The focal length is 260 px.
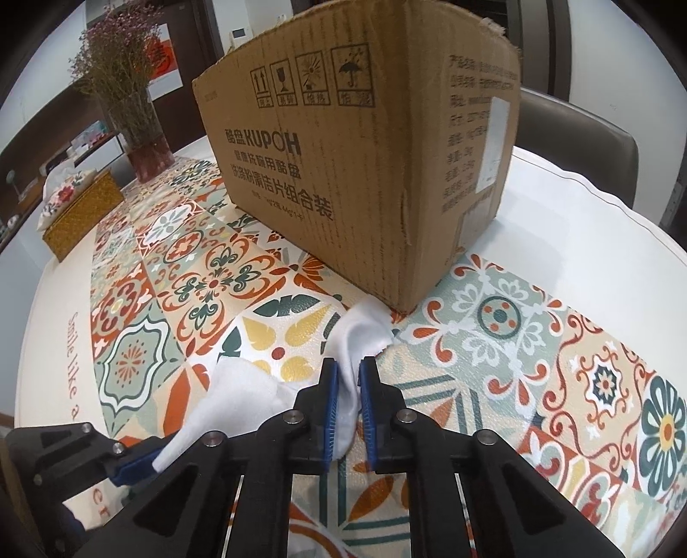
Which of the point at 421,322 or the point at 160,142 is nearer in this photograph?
the point at 421,322

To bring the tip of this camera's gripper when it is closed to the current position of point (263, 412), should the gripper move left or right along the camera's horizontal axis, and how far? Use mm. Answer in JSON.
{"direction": "left", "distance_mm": 43}

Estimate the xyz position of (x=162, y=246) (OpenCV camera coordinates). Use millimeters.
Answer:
(-215, -58, 249)

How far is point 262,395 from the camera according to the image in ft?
0.40

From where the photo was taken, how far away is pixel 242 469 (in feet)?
0.21

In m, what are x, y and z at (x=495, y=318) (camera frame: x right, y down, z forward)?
(0.088, 0.013, 0.141)

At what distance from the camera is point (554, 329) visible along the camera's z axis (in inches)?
5.07

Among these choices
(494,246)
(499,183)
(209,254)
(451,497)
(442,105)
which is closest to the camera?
(451,497)

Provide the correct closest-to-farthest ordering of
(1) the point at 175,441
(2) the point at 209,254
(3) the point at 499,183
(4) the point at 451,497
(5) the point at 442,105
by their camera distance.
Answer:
(4) the point at 451,497 < (5) the point at 442,105 < (1) the point at 175,441 < (3) the point at 499,183 < (2) the point at 209,254

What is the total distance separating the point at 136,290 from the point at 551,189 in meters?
0.48

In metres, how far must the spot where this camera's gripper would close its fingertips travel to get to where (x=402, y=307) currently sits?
0.04

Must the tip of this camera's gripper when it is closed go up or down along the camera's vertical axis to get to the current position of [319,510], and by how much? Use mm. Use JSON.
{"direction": "down", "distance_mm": 61}

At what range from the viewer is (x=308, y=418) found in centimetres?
7.8

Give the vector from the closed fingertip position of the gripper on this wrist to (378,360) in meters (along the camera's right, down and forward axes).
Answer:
(0.015, -0.002, 0.007)

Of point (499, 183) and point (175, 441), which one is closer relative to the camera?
point (175, 441)

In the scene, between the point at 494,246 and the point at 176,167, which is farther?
the point at 176,167

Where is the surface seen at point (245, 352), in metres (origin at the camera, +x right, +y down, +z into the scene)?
(-0.062, 0.034, 0.150)

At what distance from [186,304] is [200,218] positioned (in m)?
0.14

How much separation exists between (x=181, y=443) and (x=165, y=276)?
173mm

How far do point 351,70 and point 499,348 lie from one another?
0.487 feet

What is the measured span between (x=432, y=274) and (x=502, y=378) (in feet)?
0.23

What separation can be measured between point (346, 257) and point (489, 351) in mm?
97

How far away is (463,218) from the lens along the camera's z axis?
0.13m

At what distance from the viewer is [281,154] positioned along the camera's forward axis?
126 mm

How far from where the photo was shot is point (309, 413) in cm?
8.3

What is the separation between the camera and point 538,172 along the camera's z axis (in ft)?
0.85

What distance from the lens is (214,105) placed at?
0.14m
